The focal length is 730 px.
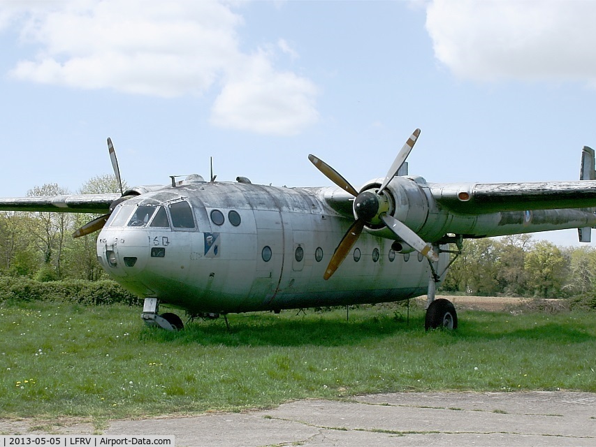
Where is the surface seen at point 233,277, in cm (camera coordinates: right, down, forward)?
(-132, 111, 1519)

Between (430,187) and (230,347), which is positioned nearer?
(230,347)

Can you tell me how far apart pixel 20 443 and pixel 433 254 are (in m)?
10.9

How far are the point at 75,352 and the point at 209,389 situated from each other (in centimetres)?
458

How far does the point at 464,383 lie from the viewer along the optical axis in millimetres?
10223

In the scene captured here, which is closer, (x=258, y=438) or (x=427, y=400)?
(x=258, y=438)

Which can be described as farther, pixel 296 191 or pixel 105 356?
pixel 296 191

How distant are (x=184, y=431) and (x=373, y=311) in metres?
18.9

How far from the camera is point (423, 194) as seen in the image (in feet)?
55.3

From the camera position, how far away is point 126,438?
260 inches

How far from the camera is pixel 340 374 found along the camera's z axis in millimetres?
10677

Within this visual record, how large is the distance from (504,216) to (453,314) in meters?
2.95

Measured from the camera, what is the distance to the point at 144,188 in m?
17.6

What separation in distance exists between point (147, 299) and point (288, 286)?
3.17m

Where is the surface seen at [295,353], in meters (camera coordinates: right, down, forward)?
(-0.03, 2.28, 12.88)

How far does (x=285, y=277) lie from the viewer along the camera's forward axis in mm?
16316

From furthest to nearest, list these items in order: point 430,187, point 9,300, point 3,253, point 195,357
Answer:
1. point 3,253
2. point 9,300
3. point 430,187
4. point 195,357

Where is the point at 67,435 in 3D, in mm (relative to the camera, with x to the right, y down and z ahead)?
(-2065, 1904, 6702)

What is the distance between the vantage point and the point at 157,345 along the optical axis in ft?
45.2

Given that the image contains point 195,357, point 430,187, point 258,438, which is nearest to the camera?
point 258,438

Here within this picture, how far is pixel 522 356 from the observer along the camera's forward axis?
42.6 feet

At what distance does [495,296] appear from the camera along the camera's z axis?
47753 mm

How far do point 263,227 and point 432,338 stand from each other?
14.4 feet
